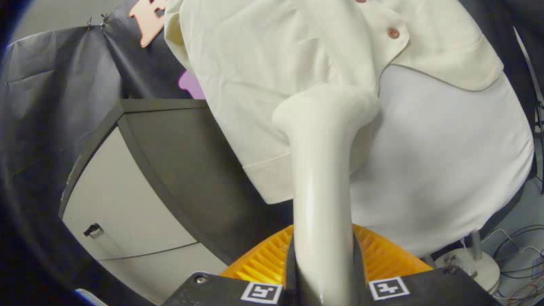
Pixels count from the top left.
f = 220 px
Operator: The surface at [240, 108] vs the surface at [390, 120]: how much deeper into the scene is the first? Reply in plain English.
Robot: Something like 54 mm.
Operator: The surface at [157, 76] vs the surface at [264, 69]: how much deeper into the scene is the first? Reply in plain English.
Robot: Something like 476 mm.
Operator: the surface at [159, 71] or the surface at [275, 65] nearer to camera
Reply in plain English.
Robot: The surface at [275, 65] is in front.
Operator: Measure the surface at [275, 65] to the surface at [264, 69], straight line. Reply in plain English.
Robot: Looks like 16 mm.
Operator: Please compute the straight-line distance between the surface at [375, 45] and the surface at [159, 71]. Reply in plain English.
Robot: Looks like 791 mm.
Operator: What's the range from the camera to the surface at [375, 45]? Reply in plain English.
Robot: The surface at [375, 45] sits about 219 mm away.
